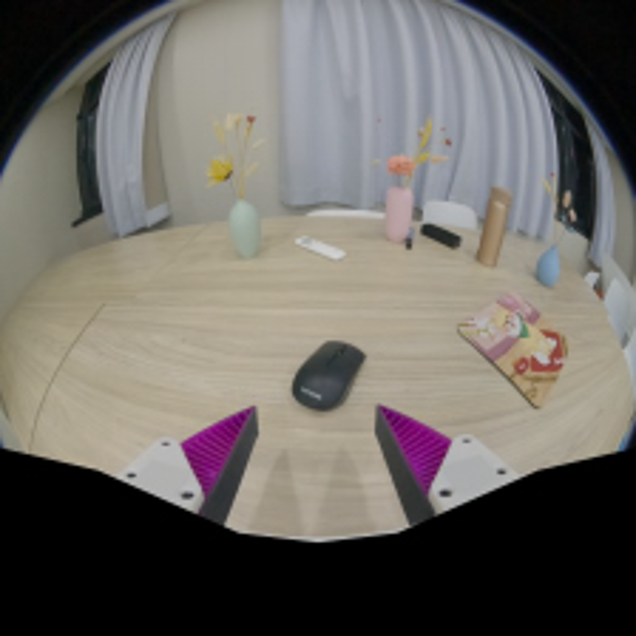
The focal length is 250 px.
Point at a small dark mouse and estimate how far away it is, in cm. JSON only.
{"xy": [322, 381], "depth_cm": 25.7}
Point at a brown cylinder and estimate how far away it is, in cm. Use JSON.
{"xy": [492, 231], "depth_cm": 47.5}
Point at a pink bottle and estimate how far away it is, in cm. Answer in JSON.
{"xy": [398, 222], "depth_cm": 57.4}
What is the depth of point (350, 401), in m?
0.272
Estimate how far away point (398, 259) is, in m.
0.540
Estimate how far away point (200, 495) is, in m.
0.062
